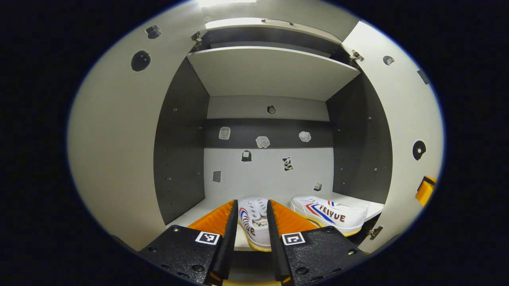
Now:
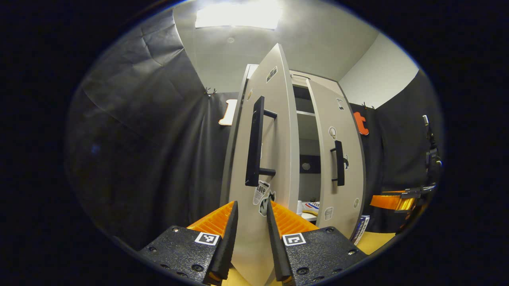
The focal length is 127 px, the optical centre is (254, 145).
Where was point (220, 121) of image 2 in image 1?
hidden
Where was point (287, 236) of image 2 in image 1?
on the gripper
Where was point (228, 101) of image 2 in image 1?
hidden
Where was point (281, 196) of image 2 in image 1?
moved
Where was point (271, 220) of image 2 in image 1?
on the gripper
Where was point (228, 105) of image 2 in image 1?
hidden
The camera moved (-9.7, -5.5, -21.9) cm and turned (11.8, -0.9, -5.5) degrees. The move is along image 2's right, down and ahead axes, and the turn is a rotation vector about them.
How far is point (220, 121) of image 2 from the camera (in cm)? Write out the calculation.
In image 1: hidden, so can't triangulate
Depth by eye: about 93.8 cm
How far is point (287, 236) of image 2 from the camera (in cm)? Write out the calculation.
In image 1: it moves with the camera, so can't triangulate
Depth by eye: about 6.5 cm
